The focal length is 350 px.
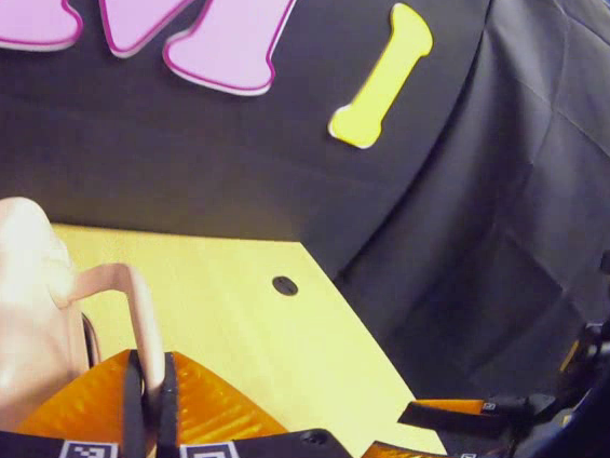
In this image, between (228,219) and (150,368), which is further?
(228,219)

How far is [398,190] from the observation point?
84.1cm

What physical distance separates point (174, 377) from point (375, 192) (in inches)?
28.39

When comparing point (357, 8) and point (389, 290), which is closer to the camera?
point (357, 8)

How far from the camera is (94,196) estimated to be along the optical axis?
16.46 inches

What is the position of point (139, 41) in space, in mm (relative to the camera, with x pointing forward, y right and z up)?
(273, -149, 218)

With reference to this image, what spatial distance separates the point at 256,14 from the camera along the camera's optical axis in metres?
0.323

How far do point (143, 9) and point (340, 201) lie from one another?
0.562 m

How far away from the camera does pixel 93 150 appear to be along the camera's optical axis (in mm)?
353

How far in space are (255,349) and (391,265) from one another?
0.564 meters

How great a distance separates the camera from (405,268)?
94.3 cm

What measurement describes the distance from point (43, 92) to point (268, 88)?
27.9 cm

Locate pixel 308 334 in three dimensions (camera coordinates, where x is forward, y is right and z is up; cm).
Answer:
(59.5, 1.9, -20.7)

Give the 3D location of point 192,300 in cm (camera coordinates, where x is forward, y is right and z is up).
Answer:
(50.9, -16.7, -12.9)

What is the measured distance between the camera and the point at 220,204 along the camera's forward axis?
567mm

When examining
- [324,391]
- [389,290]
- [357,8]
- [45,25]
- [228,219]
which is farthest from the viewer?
[389,290]

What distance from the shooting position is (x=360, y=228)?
0.875 m

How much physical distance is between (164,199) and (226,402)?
45.6cm

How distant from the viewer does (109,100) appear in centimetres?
31.1

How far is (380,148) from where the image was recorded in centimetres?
67.2

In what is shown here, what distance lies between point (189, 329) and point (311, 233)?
1.314 feet

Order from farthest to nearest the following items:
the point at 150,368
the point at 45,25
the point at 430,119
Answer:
1. the point at 430,119
2. the point at 45,25
3. the point at 150,368

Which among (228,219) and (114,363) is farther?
(228,219)
